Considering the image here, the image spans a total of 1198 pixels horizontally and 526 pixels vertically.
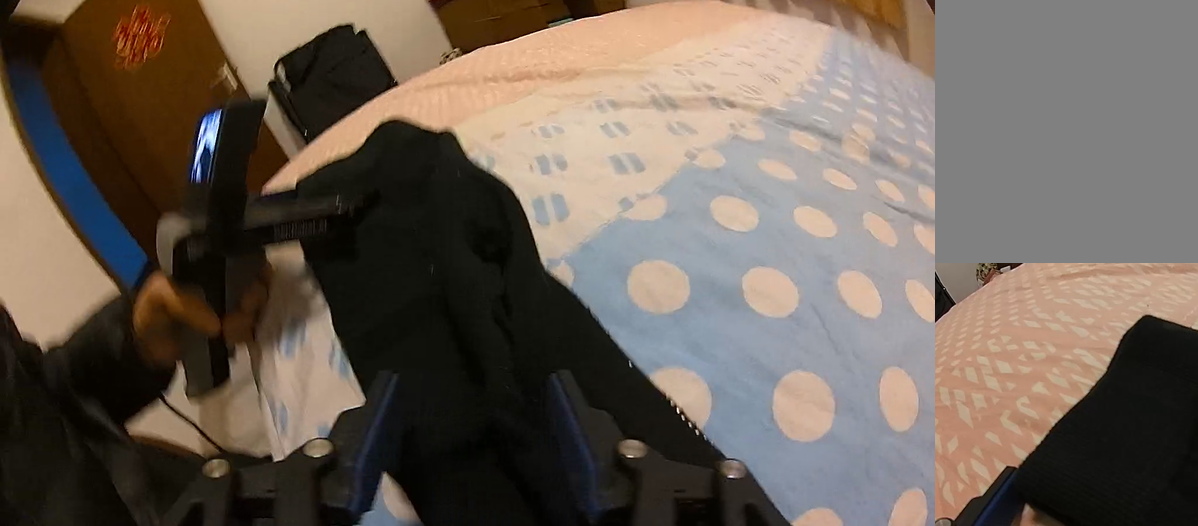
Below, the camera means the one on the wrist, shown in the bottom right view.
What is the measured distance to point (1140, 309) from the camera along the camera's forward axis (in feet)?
0.73

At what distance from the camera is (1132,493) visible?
86mm

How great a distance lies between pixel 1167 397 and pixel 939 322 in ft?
1.29

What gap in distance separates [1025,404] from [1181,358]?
0.10 m

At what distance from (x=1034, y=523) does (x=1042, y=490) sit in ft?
0.08

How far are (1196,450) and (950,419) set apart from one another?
0.514ft

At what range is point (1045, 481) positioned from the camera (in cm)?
9.8

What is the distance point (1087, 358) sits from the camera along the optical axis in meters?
0.18

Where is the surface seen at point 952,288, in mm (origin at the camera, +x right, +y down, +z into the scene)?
(-919, -773, 1781)

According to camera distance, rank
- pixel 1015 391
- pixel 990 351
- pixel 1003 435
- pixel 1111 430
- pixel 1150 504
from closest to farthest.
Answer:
pixel 1150 504 → pixel 1111 430 → pixel 1003 435 → pixel 1015 391 → pixel 990 351

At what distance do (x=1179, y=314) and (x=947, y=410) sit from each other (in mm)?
207

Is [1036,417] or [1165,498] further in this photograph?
[1036,417]

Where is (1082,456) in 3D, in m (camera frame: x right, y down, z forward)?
(0.006, 0.024, 0.101)

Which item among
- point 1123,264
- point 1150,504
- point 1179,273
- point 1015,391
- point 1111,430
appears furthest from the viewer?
point 1123,264

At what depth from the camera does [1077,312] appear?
23.9 centimetres

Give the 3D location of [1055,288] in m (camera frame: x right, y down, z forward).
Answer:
(-0.018, -0.124, 0.299)

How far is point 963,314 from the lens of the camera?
33.6 centimetres

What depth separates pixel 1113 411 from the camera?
11.6 centimetres

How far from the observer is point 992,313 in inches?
11.52

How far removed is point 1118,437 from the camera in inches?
4.12

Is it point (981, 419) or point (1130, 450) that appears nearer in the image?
point (1130, 450)

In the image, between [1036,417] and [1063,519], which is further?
[1036,417]

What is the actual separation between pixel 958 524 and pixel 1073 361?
0.436 feet
